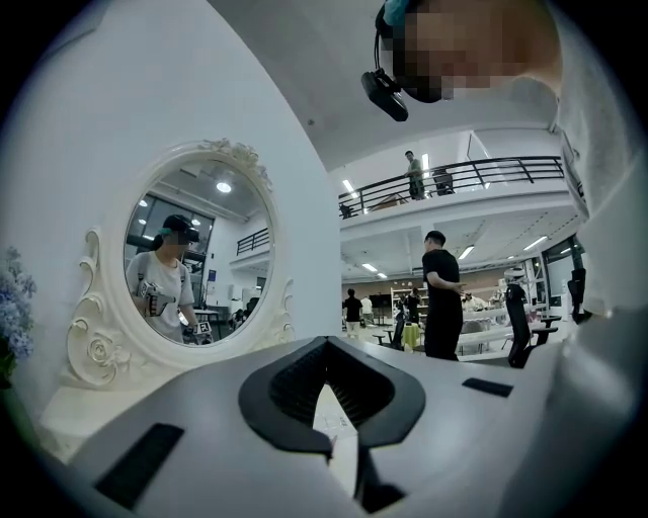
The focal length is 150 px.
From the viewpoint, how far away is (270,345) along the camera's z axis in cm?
45.6

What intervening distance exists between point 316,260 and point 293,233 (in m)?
0.220

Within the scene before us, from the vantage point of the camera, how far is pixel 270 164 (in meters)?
0.559

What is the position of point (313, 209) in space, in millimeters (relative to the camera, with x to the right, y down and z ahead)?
(-61, -284, 846)

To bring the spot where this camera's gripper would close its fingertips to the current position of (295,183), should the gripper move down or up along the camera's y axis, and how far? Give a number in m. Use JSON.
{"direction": "up", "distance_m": 0.435}

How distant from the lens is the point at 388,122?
9.526 ft

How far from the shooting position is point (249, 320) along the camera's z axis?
17.27 inches

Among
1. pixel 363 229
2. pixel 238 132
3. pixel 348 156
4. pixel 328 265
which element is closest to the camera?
pixel 238 132

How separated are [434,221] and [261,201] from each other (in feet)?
9.463

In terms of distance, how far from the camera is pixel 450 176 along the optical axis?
8.699 ft

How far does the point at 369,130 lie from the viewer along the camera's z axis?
3148mm

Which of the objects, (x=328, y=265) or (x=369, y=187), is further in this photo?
(x=369, y=187)

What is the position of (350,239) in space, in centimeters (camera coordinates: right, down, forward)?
(54.4, -41.4, 306.2)

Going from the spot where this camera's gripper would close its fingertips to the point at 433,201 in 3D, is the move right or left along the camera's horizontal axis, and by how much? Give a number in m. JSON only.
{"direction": "right", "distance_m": 1.993}

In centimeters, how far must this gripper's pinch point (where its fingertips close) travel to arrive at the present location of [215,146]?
58.2

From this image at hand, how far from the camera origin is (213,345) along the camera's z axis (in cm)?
31.8

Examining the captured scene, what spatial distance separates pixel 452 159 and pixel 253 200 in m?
5.377

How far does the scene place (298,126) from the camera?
0.851m

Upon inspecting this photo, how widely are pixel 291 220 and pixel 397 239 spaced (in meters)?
2.987

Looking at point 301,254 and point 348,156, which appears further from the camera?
point 348,156

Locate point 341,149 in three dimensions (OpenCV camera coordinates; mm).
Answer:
(480, -3019, 3624)

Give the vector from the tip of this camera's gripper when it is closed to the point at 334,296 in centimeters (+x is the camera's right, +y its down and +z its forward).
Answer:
(6.0, 18.8, 85.1)

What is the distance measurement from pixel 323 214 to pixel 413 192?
298.3 cm

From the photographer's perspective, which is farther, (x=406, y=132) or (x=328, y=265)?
(x=406, y=132)

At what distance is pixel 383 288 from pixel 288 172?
217.78 inches

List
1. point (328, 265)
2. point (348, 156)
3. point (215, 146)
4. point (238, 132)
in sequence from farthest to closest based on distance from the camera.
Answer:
point (348, 156)
point (328, 265)
point (238, 132)
point (215, 146)

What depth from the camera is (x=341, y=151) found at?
12.008 ft
